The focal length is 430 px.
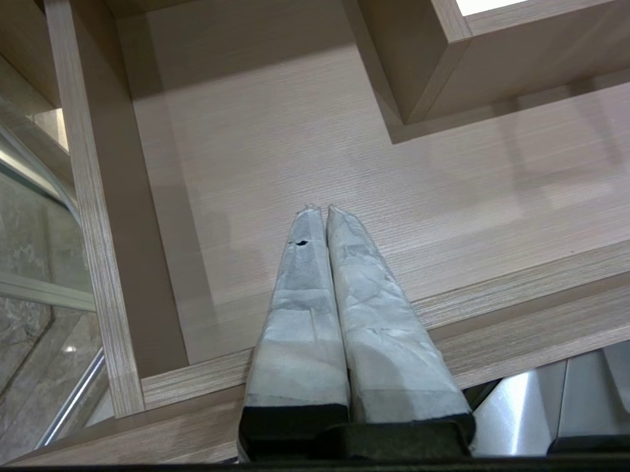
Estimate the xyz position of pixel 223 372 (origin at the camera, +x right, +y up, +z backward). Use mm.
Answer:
(-50, -74, -228)

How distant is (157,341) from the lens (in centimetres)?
28.4

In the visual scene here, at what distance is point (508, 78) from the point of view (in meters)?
0.39

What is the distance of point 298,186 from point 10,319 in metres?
0.47

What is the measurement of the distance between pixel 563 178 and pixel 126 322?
15.53 inches

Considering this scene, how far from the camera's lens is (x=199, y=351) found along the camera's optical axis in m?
0.35

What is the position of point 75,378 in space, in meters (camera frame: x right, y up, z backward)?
(-0.314, -0.188, -0.535)

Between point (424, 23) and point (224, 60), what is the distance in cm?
19.6

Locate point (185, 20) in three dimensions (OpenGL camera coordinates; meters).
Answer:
(-0.132, 0.219, -0.428)

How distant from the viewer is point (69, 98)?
269 mm

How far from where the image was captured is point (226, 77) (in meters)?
0.41

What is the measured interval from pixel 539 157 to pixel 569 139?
3.7 cm

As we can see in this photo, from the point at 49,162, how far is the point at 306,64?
0.30 m

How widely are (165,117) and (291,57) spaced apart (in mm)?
138

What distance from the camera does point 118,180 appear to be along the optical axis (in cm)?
29.2

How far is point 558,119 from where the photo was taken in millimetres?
427

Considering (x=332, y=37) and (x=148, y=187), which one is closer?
(x=148, y=187)

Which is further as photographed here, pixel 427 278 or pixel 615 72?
pixel 615 72

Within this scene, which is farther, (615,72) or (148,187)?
(615,72)

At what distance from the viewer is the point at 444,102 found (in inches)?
15.41

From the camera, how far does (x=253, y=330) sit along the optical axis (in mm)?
355
